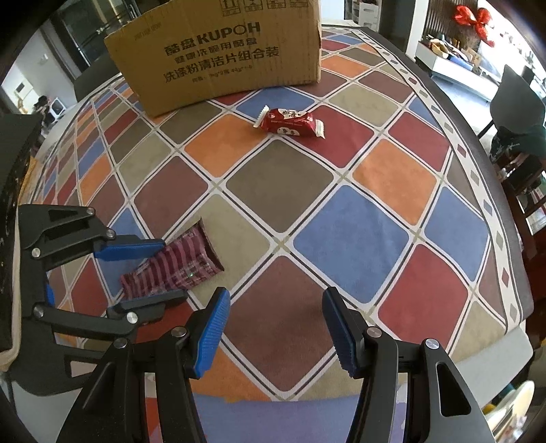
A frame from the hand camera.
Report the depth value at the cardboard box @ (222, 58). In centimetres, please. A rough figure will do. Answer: 16 cm
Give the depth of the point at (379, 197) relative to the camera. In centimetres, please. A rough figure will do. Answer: 15 cm
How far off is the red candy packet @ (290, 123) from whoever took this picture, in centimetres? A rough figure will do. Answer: 16 cm
